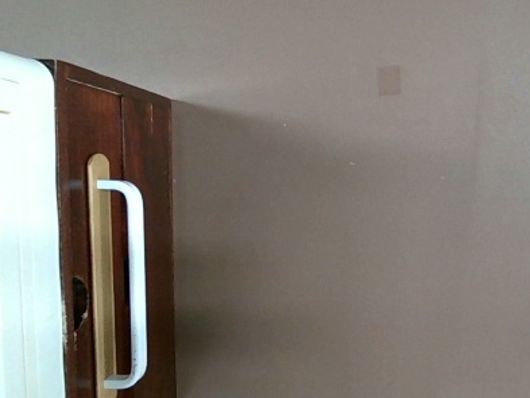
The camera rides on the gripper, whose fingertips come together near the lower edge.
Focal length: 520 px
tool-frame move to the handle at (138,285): Left 6 in, then down 2 in, then forward 11 in.
